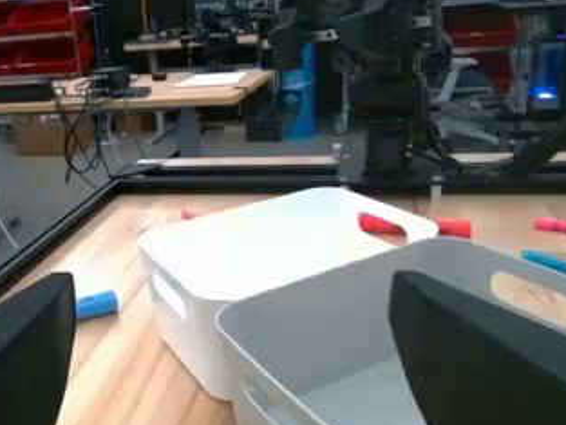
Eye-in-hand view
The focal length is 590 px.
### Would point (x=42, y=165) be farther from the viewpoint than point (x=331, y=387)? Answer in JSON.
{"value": true}

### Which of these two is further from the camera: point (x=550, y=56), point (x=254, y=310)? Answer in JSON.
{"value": "point (x=550, y=56)"}

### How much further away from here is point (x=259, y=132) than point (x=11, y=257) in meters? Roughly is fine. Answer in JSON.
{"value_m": 1.6}

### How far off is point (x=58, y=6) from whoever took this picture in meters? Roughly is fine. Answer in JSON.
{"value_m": 4.7}

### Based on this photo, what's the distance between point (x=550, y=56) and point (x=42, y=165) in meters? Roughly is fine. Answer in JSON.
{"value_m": 3.5}

